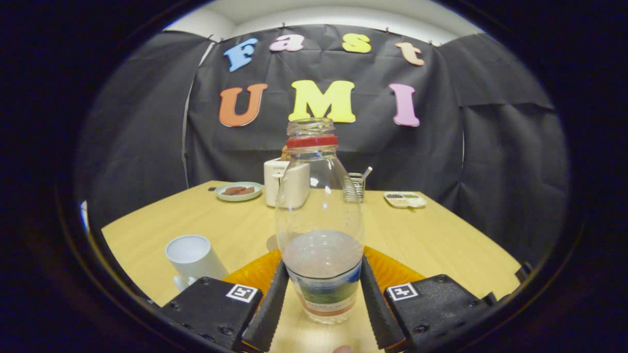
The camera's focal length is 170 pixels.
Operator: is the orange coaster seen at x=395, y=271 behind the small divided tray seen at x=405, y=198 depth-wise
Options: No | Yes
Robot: No
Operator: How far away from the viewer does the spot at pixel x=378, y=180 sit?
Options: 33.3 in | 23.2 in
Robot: 33.3 in
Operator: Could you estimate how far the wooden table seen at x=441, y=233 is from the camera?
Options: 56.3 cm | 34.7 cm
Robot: 34.7 cm
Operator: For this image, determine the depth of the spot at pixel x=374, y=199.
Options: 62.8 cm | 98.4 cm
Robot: 62.8 cm
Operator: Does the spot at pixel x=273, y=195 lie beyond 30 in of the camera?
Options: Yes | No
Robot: No
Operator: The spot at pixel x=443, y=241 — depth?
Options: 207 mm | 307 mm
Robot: 307 mm
